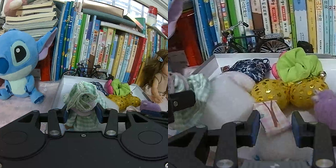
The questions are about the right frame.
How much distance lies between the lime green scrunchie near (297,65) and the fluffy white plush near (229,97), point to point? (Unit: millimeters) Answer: 110
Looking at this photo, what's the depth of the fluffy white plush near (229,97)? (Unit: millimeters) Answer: 210
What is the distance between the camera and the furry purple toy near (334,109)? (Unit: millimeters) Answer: 145
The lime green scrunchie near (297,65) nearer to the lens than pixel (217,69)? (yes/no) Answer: yes
